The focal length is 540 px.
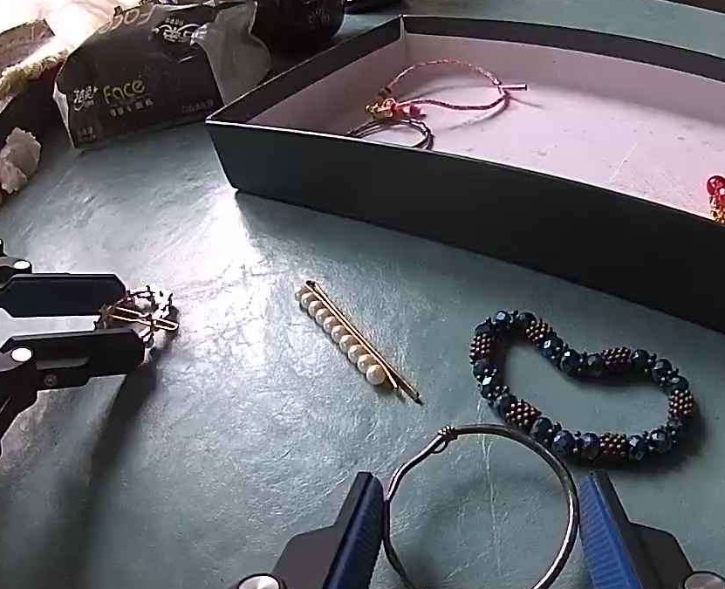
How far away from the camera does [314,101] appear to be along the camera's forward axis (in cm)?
30.1

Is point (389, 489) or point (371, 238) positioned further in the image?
point (371, 238)

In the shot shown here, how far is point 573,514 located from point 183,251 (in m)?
0.202

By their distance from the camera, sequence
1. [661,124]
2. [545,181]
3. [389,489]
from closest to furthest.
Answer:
[389,489] → [545,181] → [661,124]

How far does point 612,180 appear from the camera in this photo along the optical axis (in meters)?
0.214

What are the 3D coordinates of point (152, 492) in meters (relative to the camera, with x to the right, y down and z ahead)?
(-0.069, 0.059, 0.152)

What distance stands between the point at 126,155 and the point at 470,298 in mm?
301

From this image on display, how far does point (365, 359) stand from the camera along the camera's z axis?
16.8 cm

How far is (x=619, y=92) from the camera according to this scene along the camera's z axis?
272 millimetres

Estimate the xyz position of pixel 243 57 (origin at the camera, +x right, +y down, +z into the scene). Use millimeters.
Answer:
(-101, -187, 391)

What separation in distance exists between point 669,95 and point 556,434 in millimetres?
228

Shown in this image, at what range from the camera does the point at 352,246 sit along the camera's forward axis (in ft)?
0.714

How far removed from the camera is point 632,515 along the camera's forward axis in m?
0.113

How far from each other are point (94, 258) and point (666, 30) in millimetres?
476

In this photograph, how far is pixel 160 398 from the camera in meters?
0.180

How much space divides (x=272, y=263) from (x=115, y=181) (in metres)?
0.187

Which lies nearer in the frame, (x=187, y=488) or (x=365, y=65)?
(x=187, y=488)

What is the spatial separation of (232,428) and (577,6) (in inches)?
19.90

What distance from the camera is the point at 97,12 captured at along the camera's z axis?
0.399m

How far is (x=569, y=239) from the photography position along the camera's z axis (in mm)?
165

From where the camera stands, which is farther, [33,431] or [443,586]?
[33,431]

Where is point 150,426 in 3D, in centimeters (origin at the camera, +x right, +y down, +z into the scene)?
(-7.5, 4.2, 17.2)

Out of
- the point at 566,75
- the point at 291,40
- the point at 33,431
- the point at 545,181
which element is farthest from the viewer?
the point at 291,40
